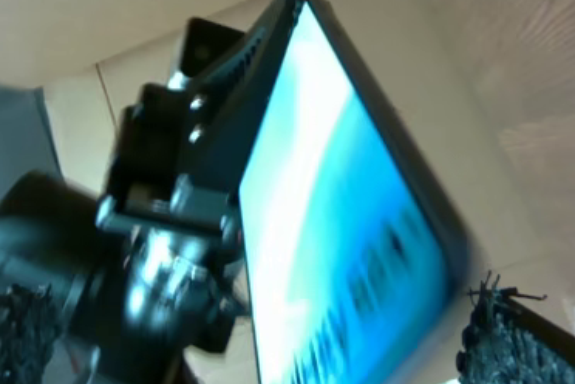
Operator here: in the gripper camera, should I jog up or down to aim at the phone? To aim directly at the phone, the end effector must shift, in its own camera frame, up.
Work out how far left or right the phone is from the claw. The lateral shift required before the jaws line up with the phone is 1.8 centimeters to the right.
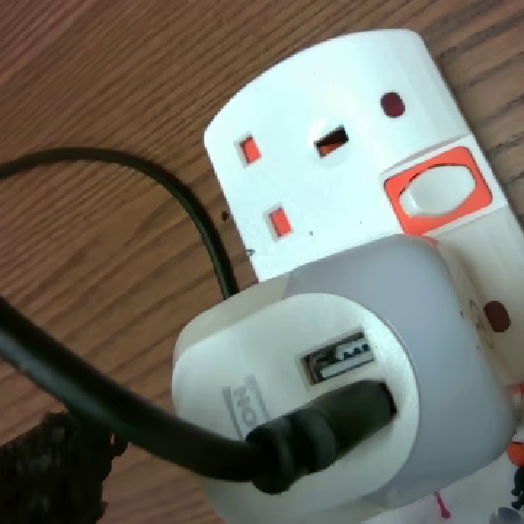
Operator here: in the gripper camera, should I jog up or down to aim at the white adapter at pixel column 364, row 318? To aim directly at the white adapter at pixel column 364, row 318, the end effector must shift, in its own camera frame, up.
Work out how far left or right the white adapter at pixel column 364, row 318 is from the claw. The lateral shift required before the jaws line up with the white adapter at pixel column 364, row 318 is 0.7 centimeters to the right.
